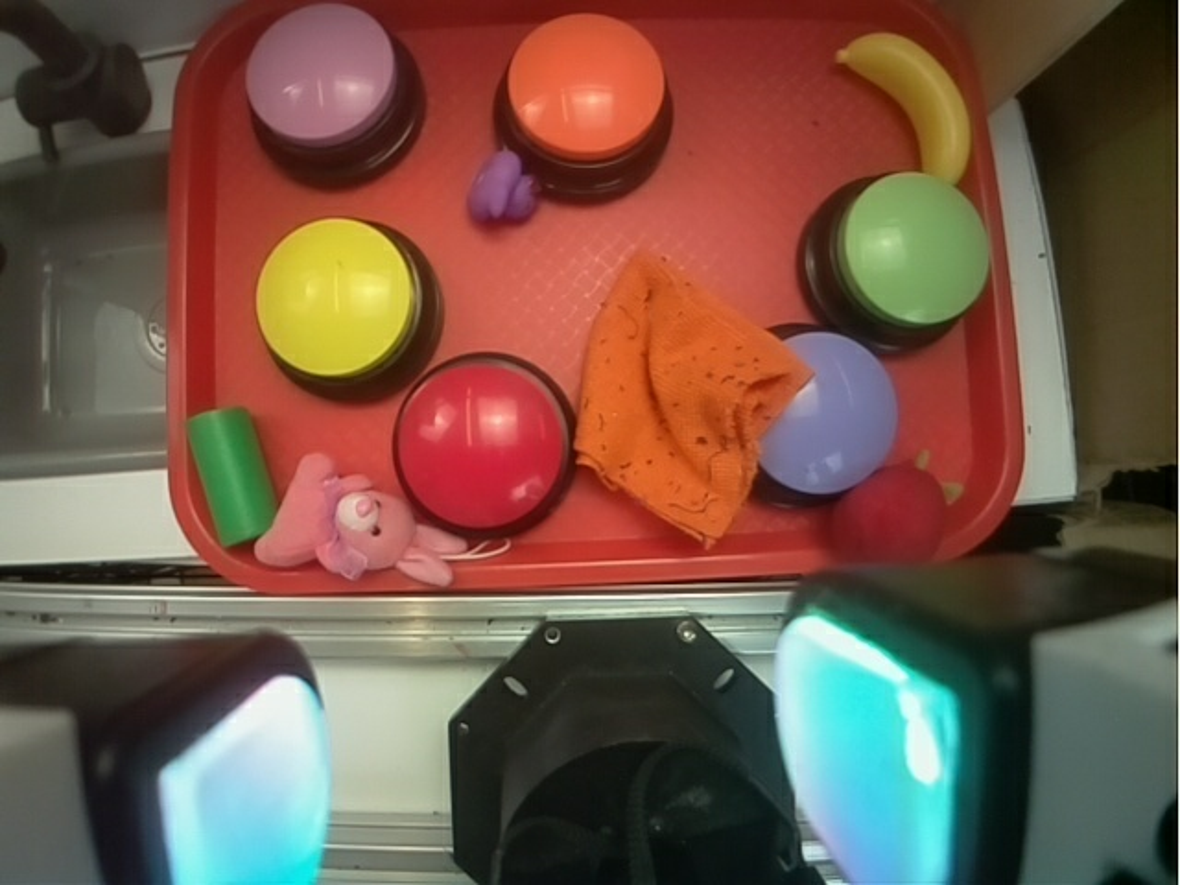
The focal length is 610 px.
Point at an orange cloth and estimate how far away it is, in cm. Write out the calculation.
Position in the image: (681, 397)
Edges: (618, 491), (731, 308)
Span in pixels = √((731 − 618)² + (491 − 308)²) = 215 px
Actual span ≈ 9.5 cm
Depth = focal length × actual span ÷ span in pixels = 610 × 9.5 ÷ 215 = 27.0 cm
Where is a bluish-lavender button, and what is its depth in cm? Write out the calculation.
Position in the image: (837, 408)
Edges: (815, 497), (853, 339)
Span in pixels = √((853 − 815)² + (497 − 339)²) = 163 px
Actual span ≈ 7.1 cm
Depth = focal length × actual span ÷ span in pixels = 610 × 7.1 ÷ 163 = 26.6 cm
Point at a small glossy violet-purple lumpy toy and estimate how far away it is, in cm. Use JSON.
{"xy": [498, 187], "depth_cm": 27.5}
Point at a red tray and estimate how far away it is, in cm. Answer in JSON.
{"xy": [740, 183], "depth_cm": 29.9}
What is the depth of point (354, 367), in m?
0.271
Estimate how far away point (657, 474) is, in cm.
27.0
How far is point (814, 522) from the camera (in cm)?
28.9
